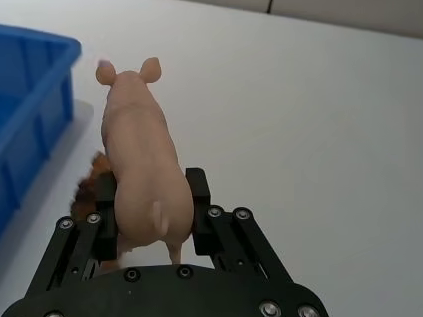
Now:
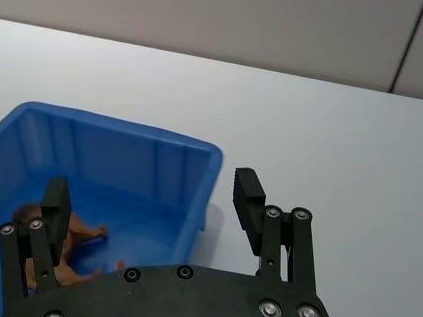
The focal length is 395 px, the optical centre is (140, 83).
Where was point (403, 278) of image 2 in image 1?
[239, 146]
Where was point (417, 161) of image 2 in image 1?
[274, 62]
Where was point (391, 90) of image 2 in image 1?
[268, 11]
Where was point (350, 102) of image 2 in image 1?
[229, 20]
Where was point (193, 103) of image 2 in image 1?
[84, 24]
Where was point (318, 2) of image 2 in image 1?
out of view
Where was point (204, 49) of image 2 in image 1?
out of view
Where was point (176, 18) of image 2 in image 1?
out of view
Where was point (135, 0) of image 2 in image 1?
out of view
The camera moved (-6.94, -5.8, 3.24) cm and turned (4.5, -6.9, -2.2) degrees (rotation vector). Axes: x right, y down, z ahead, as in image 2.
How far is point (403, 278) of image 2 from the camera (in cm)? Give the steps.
Match in image 1: (239, 146)
Lens distortion: small
With the camera's turn undone = (239, 146) rotated by (-4.5, 6.9, 2.2) degrees = (290, 186)
Disparity in x = 290 - 403 = -113 px
Pixels from centre = 290 - 140 = 150 px
Depth = (focal length * move right - pixels from centre * move ahead) / disparity = (395 * (-6.94) - 150 * 3.24) / (-113) = (-2741.3 - 486) / (-113) = -3227.3 / (-113) = 28.6 cm
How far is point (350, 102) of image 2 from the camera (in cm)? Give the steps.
Match in image 1: (229, 20)
Lens distortion: small
With the camera's turn undone = (229, 20) rotated by (-4.5, 6.9, 2.2) degrees = (281, 54)
Disparity in x = 281 - 350 = -69 px
Pixels from centre = 281 - 140 = 141 px
Depth = (focal length * move right - pixels from centre * move ahead) / disparity = (395 * (-6.94) - 141 * 3.24) / (-69) = (-2741.3 - 456.84) / (-69) = -3198.14 / (-69) = 46.3 cm
